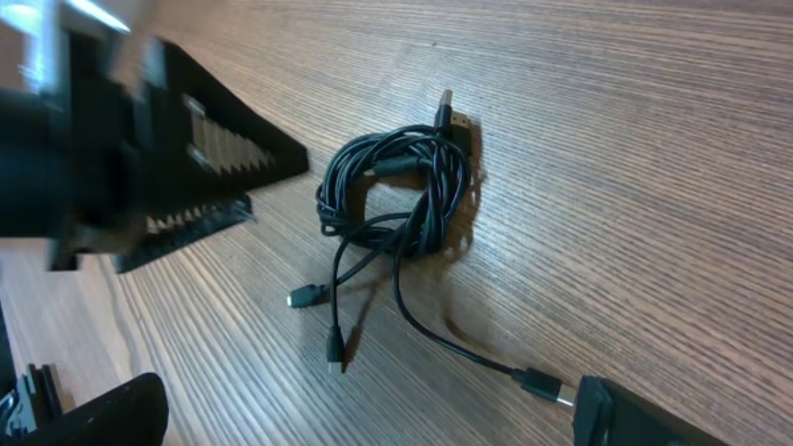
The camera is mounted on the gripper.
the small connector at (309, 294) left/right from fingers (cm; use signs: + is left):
4.6
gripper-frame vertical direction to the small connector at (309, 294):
down
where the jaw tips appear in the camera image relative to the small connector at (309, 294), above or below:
below
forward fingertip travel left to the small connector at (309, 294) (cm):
17.0
